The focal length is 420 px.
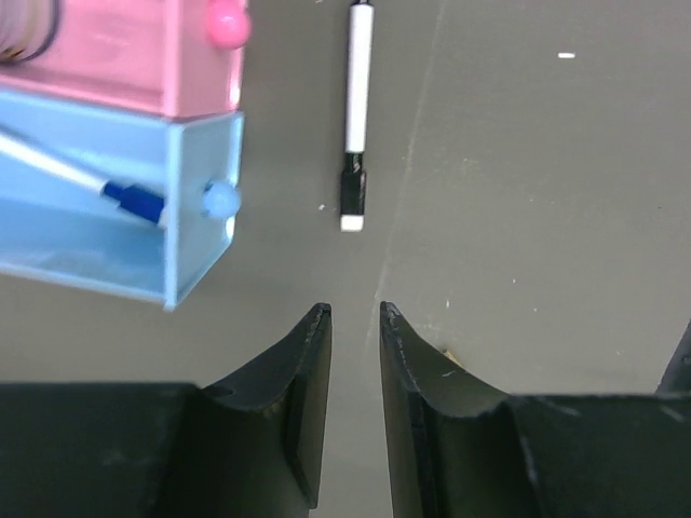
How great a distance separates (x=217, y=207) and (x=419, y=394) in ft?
0.463

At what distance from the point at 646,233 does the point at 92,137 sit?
1.000 feet

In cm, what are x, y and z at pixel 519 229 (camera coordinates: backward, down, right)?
(-23.4, -1.7, 9.4)

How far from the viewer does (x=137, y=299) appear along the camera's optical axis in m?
0.256

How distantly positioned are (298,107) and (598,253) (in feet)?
0.603

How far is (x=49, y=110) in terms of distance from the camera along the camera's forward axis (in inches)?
8.49

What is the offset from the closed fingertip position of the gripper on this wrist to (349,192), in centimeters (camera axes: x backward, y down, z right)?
(-7.1, -5.4, -0.2)

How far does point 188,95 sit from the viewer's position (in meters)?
0.154

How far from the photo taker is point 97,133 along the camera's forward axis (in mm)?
219

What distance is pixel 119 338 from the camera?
0.266m

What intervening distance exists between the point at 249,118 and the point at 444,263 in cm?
13.2

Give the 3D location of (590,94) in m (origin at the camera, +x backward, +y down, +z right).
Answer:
(-0.209, -0.083, 0.120)

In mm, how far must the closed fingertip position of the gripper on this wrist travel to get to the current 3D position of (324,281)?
100

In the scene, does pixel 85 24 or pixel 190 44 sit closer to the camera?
pixel 190 44

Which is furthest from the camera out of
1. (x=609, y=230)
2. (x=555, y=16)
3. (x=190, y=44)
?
(x=609, y=230)

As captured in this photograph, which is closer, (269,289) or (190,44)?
(190,44)

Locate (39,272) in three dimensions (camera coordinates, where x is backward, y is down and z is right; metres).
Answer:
(-0.176, 0.005, -0.131)

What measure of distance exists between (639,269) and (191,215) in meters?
0.241

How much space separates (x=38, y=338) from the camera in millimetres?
268

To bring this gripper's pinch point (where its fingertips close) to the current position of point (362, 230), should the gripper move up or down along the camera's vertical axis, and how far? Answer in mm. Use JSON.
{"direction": "up", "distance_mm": 35}

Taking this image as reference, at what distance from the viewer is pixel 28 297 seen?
0.848ft

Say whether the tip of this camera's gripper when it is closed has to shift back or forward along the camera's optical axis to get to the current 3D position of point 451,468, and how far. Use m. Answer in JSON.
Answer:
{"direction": "back", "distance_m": 0.095}

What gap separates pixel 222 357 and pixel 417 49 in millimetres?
211

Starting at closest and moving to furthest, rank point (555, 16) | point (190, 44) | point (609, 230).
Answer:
point (190, 44)
point (555, 16)
point (609, 230)

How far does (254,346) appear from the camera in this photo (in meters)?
0.264

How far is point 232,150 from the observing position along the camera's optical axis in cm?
21.5

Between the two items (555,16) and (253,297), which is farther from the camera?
(253,297)
